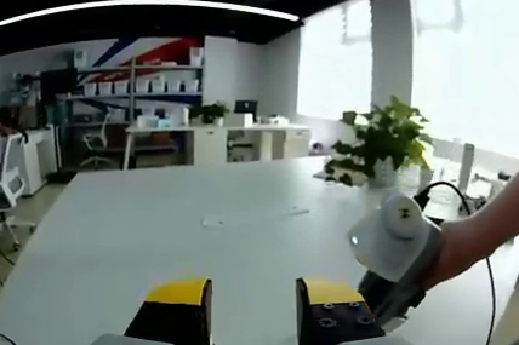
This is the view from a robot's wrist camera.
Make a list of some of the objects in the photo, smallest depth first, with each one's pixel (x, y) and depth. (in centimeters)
1. green potted plant: [387, 139], 87.5 cm
2. white desk: [36, 161], 264.2 cm
3. black computer monitor: [53, 82], 295.2 cm
4. white desk: [209, 142], 299.7 cm
5. green potted plant: [209, 114], 340.1 cm
6. black computer monitor: [240, 107], 378.5 cm
7. white office chair: [96, 145], 410.2 cm
8. white office chair: [241, 147], 439.0 cm

